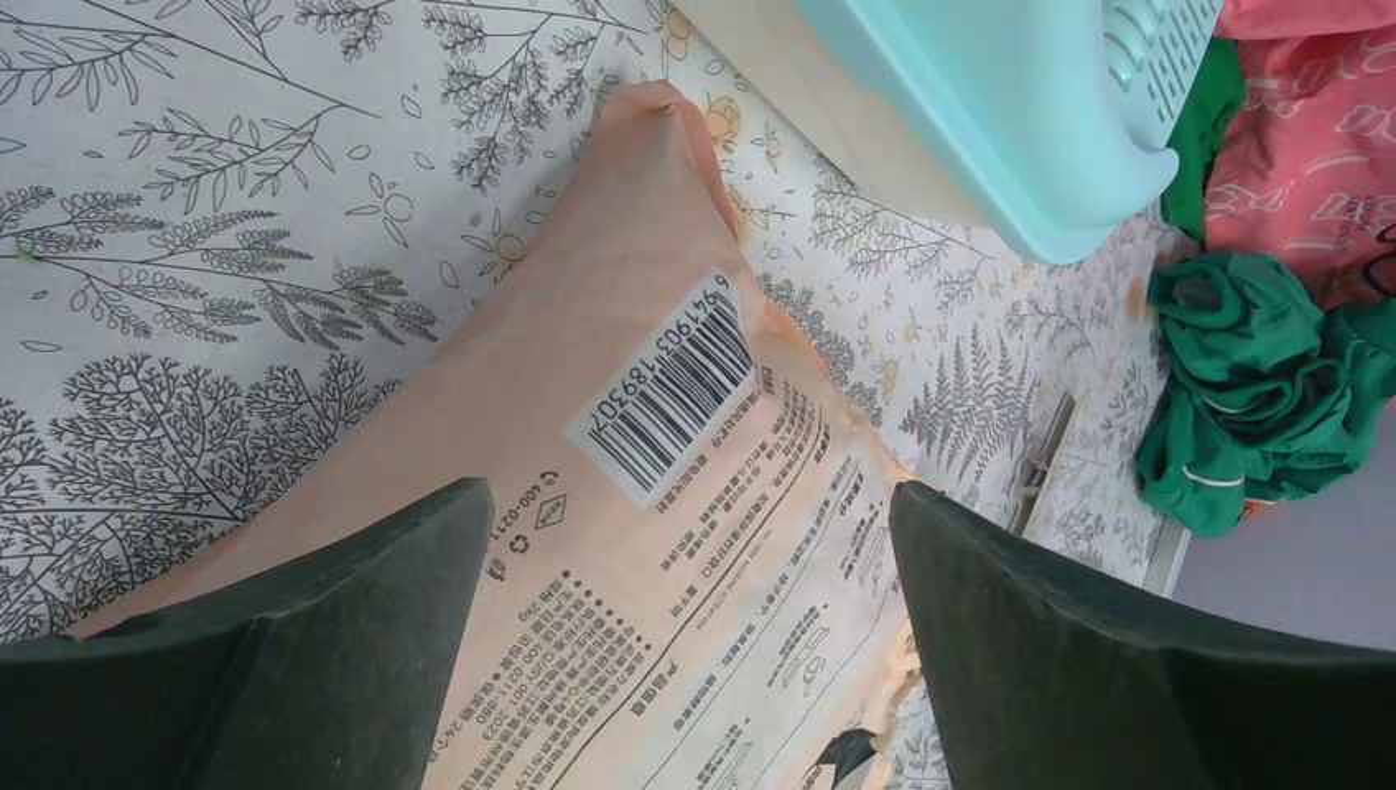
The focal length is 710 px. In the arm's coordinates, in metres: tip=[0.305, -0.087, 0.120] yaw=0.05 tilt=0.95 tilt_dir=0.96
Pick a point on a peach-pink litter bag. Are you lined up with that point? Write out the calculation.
Peach-pink litter bag: pixel (685, 641)
Going straight down, the gripper lands at: (578, 451)
Error right in the image ≈ 0.027 m
Error up in the image ≈ -0.058 m
Image right, in the arm's axes = (cos(yaw), sin(yaw)) = (cos(0.05), sin(0.05)) = (0.999, 0.050)
Image up, in the arm's axes = (-sin(yaw), cos(yaw)) = (-0.050, 0.999)
Move = error right × image right + error up × image up = 0.027 × (0.999, 0.050) + (-0.058) × (-0.050, 0.999) = (0.030, -0.057) m
Goal = tip + move = (0.305, -0.087) + (0.030, -0.057) = (0.335, -0.144) m
Length of the move = √(0.030² + (-0.057)²) = 0.064 m
Lined up (within 0.02 m)? 0.064 ≥ 0.02, so no
